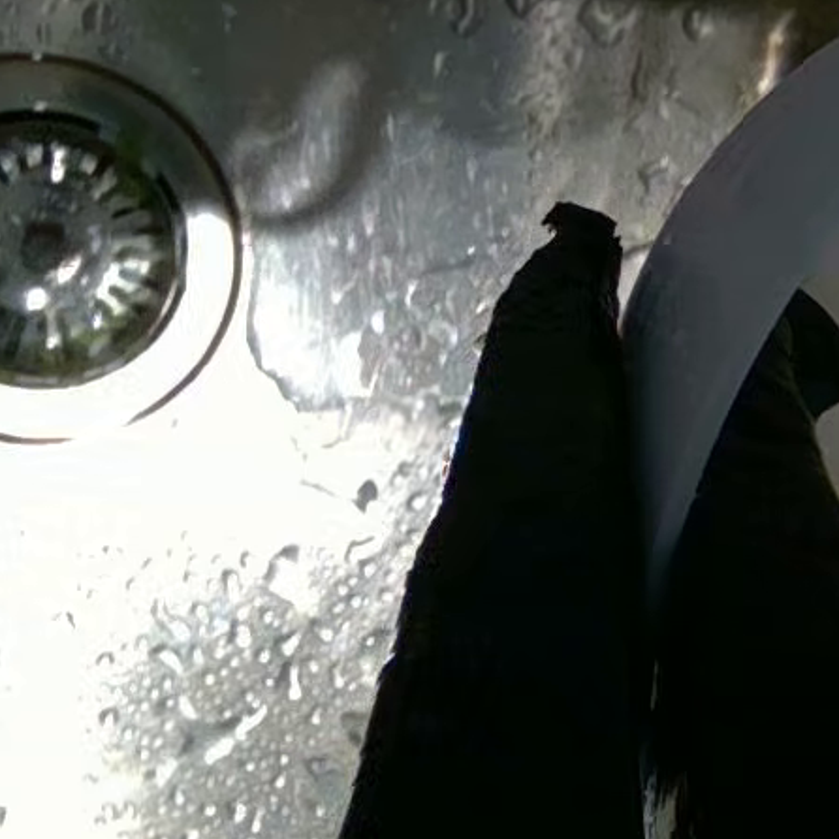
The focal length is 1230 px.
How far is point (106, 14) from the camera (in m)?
0.353
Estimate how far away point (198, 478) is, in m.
0.394
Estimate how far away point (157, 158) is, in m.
0.368
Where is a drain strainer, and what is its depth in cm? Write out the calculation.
Location: (29, 215)
Edge pixels: (31, 59), (31, 439)
Apparent size = 439 - 59 = 380 px
Actual size: about 11.4 cm
Distance from the camera = focal length * actual size / apparent size = 1230 * 11.4 / 380 = 36.9 cm
